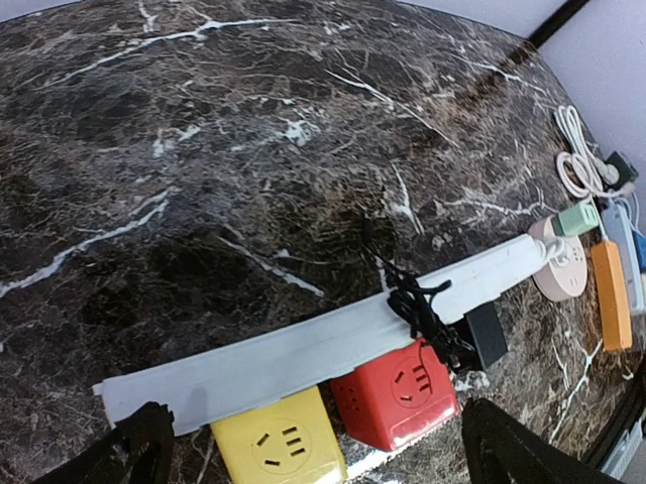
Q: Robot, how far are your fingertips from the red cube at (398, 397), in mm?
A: Close to 104 millimeters.
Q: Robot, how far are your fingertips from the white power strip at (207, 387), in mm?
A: Close to 65 millimeters.
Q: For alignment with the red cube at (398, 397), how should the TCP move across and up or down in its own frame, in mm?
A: Shift 45 millimeters right and 66 millimeters down.
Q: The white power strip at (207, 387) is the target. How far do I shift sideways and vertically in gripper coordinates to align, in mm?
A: You'd move 49 millimeters left and 25 millimeters down.
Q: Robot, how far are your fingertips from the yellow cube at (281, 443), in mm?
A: Close to 78 millimeters.
